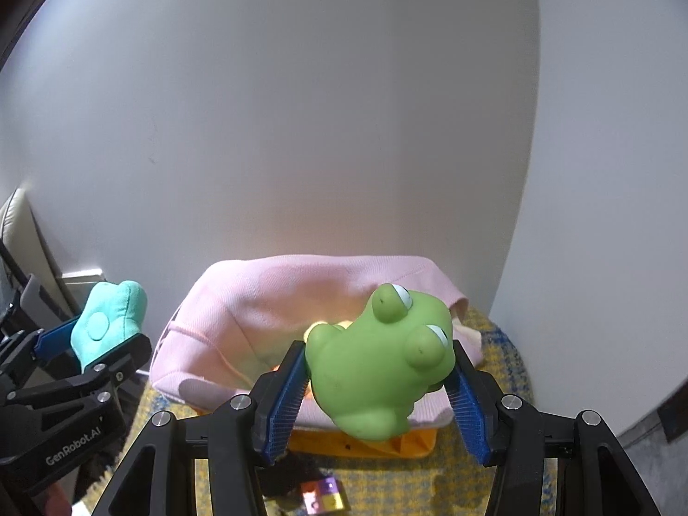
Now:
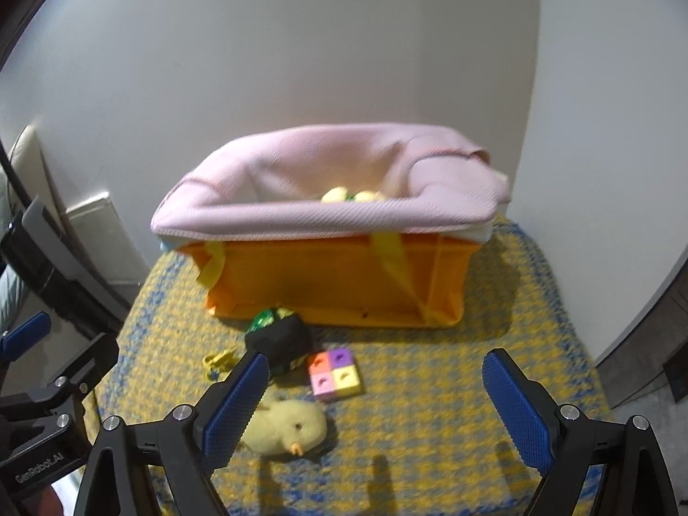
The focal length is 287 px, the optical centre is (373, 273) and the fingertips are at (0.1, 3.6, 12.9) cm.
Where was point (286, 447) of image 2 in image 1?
out of view
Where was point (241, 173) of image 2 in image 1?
[224, 317]
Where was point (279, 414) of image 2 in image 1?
out of view
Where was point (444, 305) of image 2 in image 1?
[417, 438]
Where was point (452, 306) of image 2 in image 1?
[424, 439]
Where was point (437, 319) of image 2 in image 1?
[410, 450]
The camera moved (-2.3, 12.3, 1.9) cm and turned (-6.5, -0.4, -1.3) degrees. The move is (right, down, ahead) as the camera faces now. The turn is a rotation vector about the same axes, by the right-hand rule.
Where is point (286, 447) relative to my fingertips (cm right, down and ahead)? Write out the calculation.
Same point in image 1: out of view, so can't triangulate
Depth by eye ~ 17.8 cm
Right of the camera ~ -6.5 cm
Down from the camera ~ 12.9 cm
Offset = (right, down, depth) - fingertips = (-6.5, 12.9, 17.8) - (0.1, 3.6, 12.9) = (-6.6, 9.3, 4.9) cm
Between the fingers? no
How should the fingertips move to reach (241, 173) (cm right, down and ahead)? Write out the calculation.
Same point in image 1: (224, 317)
Lens distortion: too large to triangulate
Depth by eye ~ 27.9 cm
Right of the camera ~ -14.7 cm
Down from the camera ~ -11.0 cm
Offset = (right, down, depth) - fingertips = (-14.7, -11.0, 27.9) - (0.1, 3.6, 12.9) = (-14.8, -14.6, 15.0) cm
Between the fingers? no
